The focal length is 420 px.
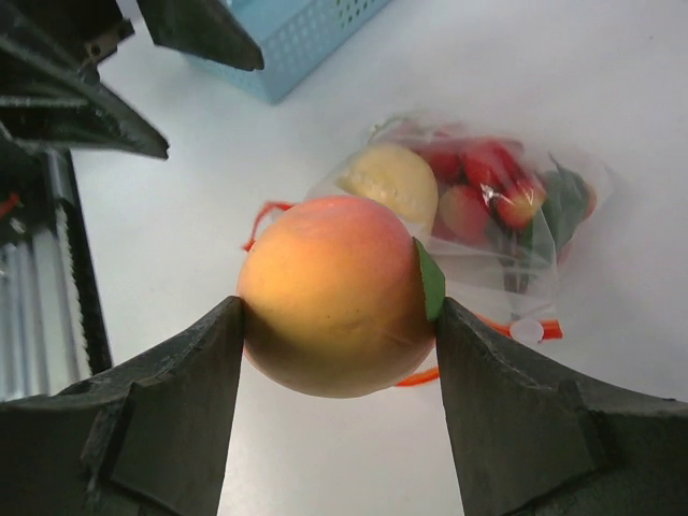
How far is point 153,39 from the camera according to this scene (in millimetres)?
250

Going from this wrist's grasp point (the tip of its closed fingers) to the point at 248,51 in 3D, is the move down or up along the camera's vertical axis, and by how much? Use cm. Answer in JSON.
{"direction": "up", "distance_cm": 12.8}

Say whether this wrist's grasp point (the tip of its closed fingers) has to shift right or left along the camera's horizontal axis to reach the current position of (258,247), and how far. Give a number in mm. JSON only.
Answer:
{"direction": "left", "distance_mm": 28}

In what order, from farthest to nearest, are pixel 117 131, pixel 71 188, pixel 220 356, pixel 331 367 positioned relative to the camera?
pixel 71 188 → pixel 117 131 → pixel 331 367 → pixel 220 356

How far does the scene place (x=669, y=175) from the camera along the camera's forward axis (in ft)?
1.179

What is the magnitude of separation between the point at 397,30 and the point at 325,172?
0.232 meters

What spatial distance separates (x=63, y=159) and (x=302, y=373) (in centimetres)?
55.9

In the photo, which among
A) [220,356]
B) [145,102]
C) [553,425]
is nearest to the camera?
[553,425]

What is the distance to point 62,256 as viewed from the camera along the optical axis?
0.453 m

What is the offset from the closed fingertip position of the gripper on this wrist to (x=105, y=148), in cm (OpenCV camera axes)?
(-11.3, -6.9, 4.8)

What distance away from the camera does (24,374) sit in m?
0.390

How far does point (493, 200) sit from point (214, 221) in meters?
0.279

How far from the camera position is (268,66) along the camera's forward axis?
45.6 centimetres

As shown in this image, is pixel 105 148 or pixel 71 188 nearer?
pixel 105 148

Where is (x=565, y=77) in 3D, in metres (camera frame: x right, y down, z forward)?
(0.228, -0.188, 0.434)

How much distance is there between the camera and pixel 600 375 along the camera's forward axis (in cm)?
29.7

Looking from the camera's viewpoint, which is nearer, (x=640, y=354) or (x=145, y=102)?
(x=640, y=354)

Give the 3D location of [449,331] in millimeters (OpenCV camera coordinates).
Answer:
(30, 22, 124)

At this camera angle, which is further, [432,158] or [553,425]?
[432,158]

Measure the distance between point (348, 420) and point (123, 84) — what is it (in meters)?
0.554

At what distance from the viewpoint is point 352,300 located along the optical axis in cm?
12.5

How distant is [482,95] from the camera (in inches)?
17.50

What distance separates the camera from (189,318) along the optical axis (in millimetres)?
386

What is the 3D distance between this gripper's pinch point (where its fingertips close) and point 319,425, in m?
0.203

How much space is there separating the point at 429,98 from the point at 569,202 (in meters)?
0.223

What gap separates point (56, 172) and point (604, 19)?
2.188 feet

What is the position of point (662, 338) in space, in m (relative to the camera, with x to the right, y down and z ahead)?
(0.228, 0.058, 0.300)
